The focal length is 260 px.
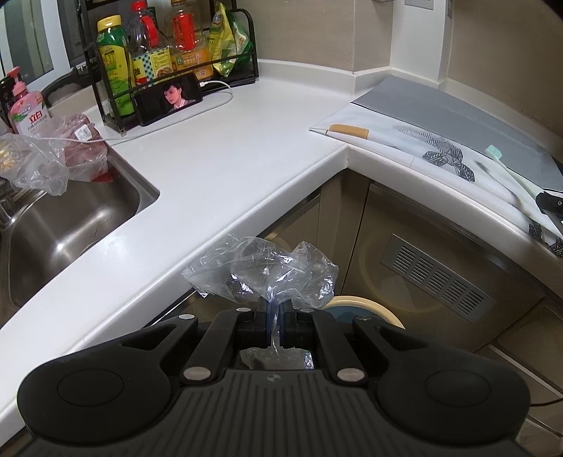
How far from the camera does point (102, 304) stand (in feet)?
0.71

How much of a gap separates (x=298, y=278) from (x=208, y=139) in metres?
0.35

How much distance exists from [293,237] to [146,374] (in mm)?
359

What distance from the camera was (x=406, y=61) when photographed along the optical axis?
1.777 feet

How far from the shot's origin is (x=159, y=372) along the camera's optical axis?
0.187 ft

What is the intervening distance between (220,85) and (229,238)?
19.80 inches

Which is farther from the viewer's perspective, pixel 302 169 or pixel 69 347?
pixel 302 169

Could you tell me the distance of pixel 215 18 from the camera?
477 mm

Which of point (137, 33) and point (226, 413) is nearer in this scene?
point (226, 413)

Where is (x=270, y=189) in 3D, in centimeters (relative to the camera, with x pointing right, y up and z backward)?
(-0.8, 5.7, -31.5)

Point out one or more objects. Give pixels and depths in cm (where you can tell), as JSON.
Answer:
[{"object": "steel sink", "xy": [63, 225], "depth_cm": 48.6}, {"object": "crumpled clear plastic bag", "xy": [260, 270]}, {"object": "toothbrush", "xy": [510, 172]}, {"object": "cream-rimmed bin", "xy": [366, 309]}, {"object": "phone", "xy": [170, 98], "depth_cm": 50.5}]

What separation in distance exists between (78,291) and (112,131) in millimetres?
446

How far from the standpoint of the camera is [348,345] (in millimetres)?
74

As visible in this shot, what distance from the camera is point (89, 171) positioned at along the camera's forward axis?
1.482ft

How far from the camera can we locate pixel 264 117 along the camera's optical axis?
0.46 m

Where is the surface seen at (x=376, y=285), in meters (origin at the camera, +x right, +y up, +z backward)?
(0.206, -0.103, -0.508)

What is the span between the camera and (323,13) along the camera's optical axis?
1.369ft

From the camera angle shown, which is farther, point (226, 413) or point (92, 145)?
point (92, 145)
